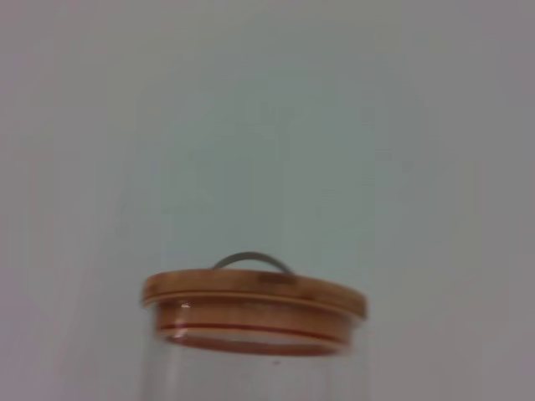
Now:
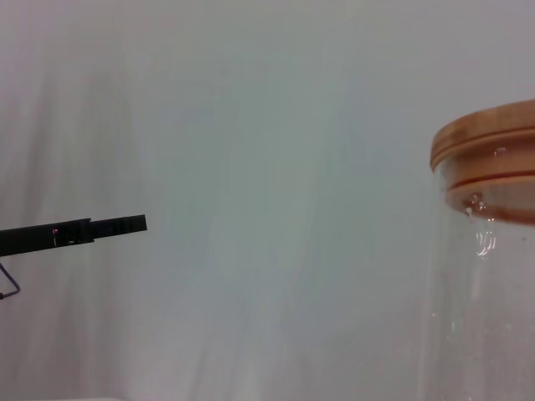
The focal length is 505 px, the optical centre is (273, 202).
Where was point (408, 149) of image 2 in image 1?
[143, 282]
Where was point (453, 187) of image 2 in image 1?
[156, 328]
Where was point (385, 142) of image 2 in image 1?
[123, 275]
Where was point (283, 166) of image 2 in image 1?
[21, 296]
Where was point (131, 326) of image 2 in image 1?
out of view
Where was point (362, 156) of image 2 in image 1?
[100, 287]
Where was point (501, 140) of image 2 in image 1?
[180, 297]
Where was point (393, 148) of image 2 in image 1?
[129, 281]
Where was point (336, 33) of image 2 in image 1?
[84, 174]
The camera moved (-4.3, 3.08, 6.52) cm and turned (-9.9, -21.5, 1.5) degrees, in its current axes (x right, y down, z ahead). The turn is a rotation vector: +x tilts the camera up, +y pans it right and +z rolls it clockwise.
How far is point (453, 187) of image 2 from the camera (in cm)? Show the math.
In image 1: (156, 328)
Lens distortion: small
With the camera's turn undone = (156, 328) rotated by (9.9, 21.5, -1.5) degrees = (351, 237)
Disparity in x = 351 - 453 = -102 px
Pixels from centre = 351 - 273 = 78 px
Depth = (focal length * move right - pixels from centre * move ahead) / disparity = (505 * (-4.3) - 78 * 6.52) / (-102) = (-2171.5 - 508.56) / (-102) = -2680.06 / (-102) = 26.3 cm
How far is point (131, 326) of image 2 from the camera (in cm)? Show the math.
In image 1: out of view, so can't triangulate
Depth ≈ 41.0 cm
